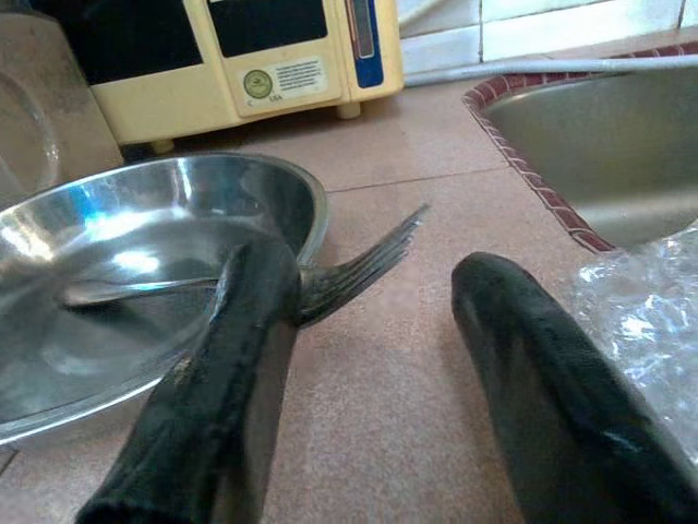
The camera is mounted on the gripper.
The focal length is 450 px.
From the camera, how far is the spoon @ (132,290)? Roughly 18.6 cm.
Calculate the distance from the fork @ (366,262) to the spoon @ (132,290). Roughly 11.6 cm.
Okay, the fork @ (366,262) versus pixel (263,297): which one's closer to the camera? Pixel (263,297).
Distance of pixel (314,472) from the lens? Roughly 10.7 cm.
